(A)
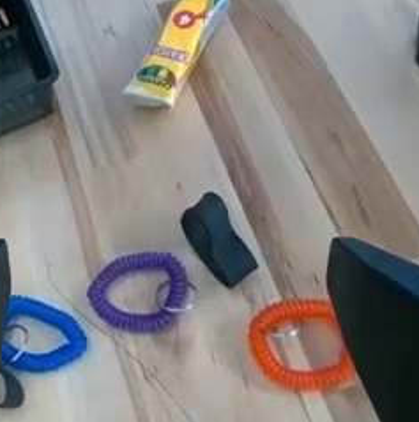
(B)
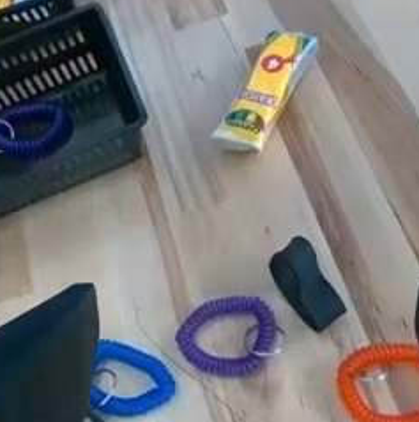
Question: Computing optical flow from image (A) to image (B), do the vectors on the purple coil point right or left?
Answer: right

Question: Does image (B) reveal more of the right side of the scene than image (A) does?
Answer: no

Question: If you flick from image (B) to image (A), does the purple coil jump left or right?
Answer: left

